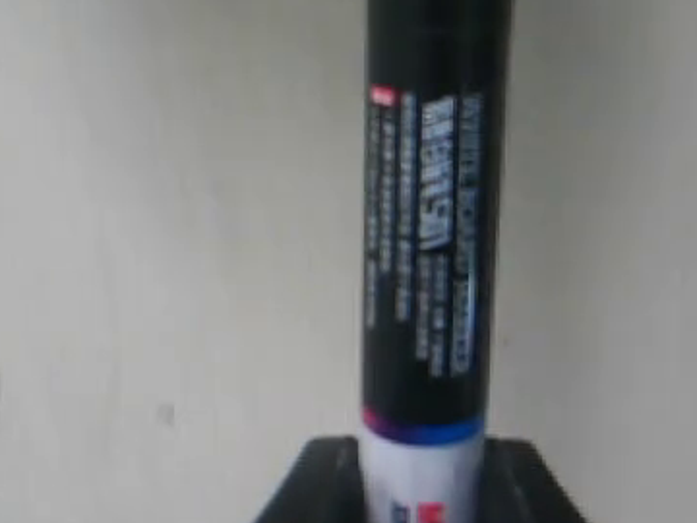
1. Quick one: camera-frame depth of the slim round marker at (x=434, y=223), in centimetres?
9.2 cm
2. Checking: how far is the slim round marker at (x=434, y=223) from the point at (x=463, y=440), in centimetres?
2.5 cm
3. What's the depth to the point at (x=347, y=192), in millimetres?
146 mm
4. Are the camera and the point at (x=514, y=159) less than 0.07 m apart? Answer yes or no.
no
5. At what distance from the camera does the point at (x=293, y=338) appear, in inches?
6.3 in
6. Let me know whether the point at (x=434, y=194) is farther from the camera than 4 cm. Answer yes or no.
yes
